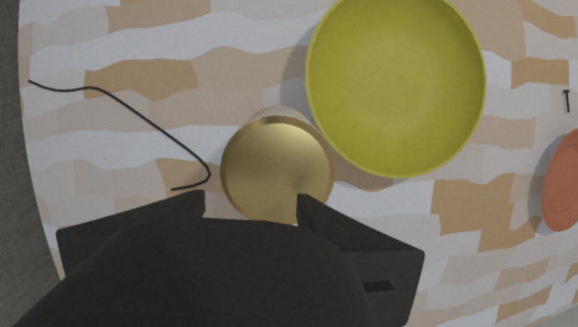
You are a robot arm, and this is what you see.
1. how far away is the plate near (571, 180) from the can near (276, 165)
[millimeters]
425 mm
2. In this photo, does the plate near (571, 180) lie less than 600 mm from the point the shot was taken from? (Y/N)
Y
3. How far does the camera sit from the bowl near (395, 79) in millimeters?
275 mm
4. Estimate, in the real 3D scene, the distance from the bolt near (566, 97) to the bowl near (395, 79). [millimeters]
256 mm
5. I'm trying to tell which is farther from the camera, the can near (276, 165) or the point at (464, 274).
The point at (464, 274)
